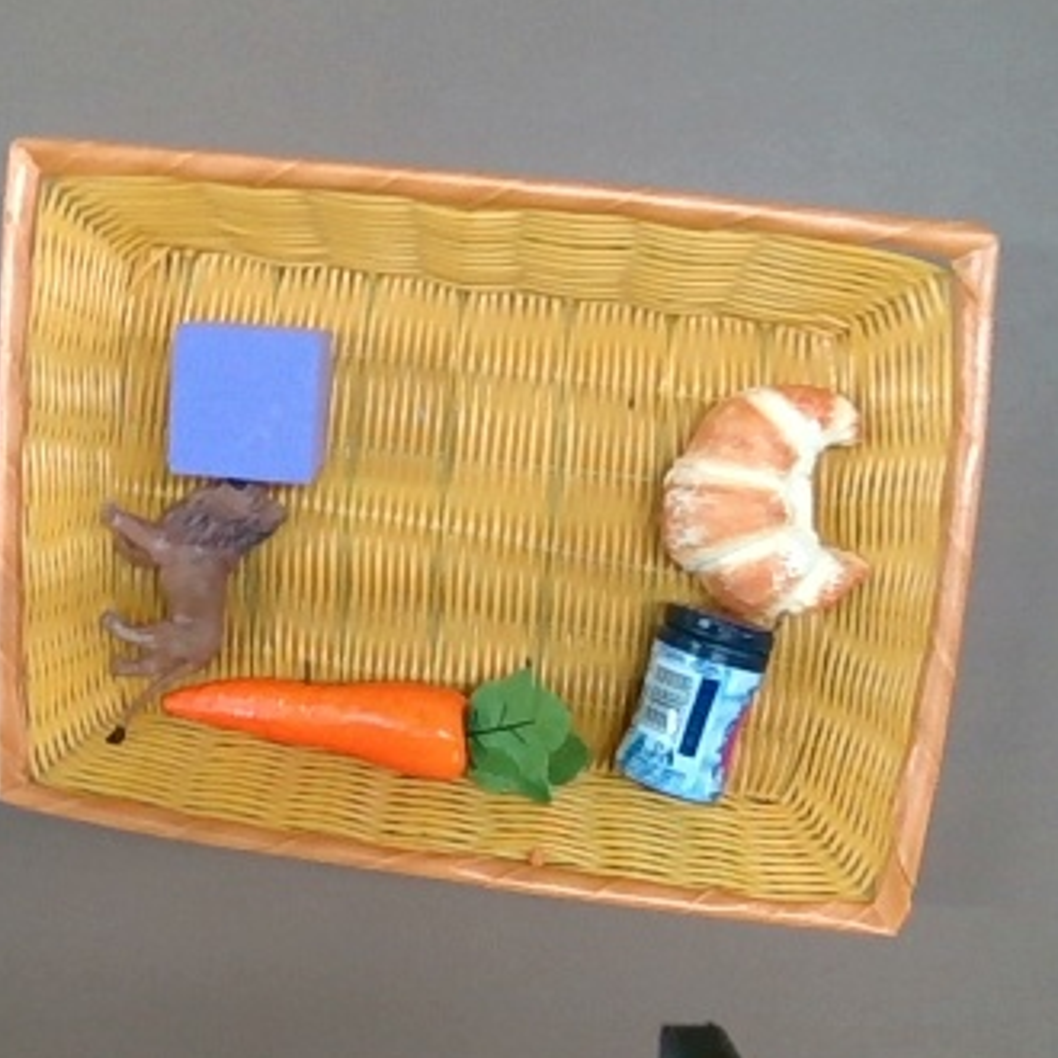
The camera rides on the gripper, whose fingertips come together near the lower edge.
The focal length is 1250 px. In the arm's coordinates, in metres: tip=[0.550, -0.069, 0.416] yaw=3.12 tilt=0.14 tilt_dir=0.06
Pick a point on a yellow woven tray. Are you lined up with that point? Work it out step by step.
Yellow woven tray: pixel (537, 335)
Going straight down, the gripper lands at: (472, 612)
Gap right in the image ≈ 0.029 m
Gap up in the image ≈ 0.123 m
Image right, in the arm's axes = (cos(yaw), sin(yaw)) = (cos(3.12), sin(3.12)) = (-1.000, 0.022)
Image up, in the arm's axes = (-sin(yaw), cos(yaw)) = (-0.022, -1.000)
Move = gap right × image right + gap up × image up = 0.029 × (-1.000, 0.022) + 0.123 × (-0.022, -1.000) = (-0.032, -0.122) m
Goal = tip + move = (0.550, -0.069) + (-0.032, -0.122) = (0.518, -0.191) m
Length of the move = √((-0.032)² + (-0.122)²) = 0.126 m
Lined up (within 0.02 m)? 0.126 ≥ 0.02, so no
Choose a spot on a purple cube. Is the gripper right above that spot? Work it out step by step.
Purple cube: pixel (251, 389)
Going straight down, the gripper lands at: (472, 612)
Gap right in the image ≈ -0.085 m
Gap up in the image ≈ 0.099 m
Image right, in the arm's axes = (cos(yaw), sin(yaw)) = (cos(3.12), sin(3.12)) = (-1.000, 0.022)
Image up, in the arm's axes = (-sin(yaw), cos(yaw)) = (-0.022, -1.000)
Move = gap right × image right + gap up × image up = -0.085 × (-1.000, 0.022) + 0.099 × (-0.022, -1.000) = (0.083, -0.101) m
Goal = tip + move = (0.550, -0.069) + (0.083, -0.101) = (0.633, -0.170) m
Length of the move = √(0.083² + (-0.101)²) = 0.131 m
Lined up (within 0.02 m)? 0.131 ≥ 0.02, so no
